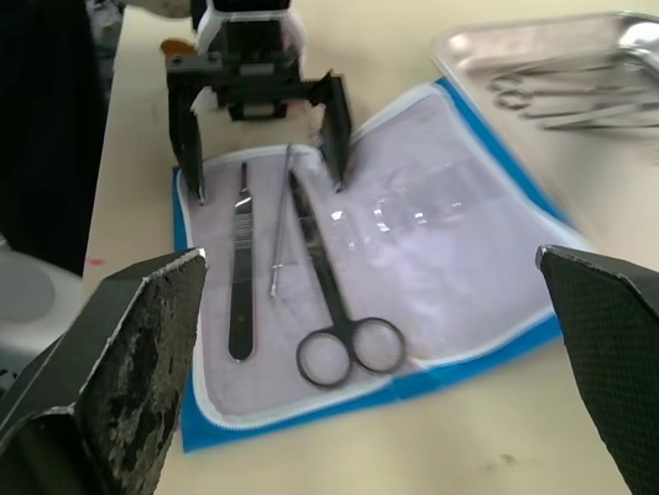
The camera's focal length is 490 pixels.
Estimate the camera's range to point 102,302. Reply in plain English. Maybe 67 mm.
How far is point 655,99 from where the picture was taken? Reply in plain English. Estimated at 341 mm.
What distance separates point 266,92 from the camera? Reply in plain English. The camera is 291 mm from point 266,92.
